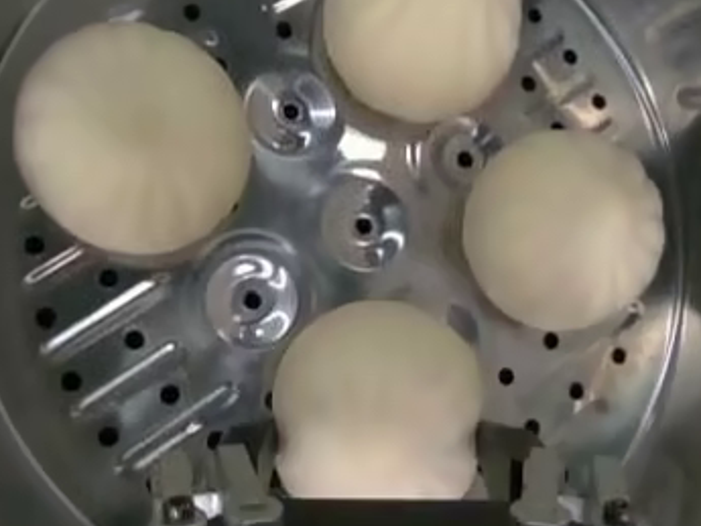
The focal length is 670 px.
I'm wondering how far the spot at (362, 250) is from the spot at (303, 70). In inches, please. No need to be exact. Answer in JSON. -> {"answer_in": 3}
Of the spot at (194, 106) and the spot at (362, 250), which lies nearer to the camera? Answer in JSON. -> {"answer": "spot at (194, 106)"}
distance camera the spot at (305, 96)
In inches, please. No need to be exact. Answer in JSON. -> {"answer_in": 10}
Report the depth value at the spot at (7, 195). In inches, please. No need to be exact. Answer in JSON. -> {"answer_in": 9}
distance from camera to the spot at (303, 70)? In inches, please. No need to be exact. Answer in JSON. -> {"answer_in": 10}
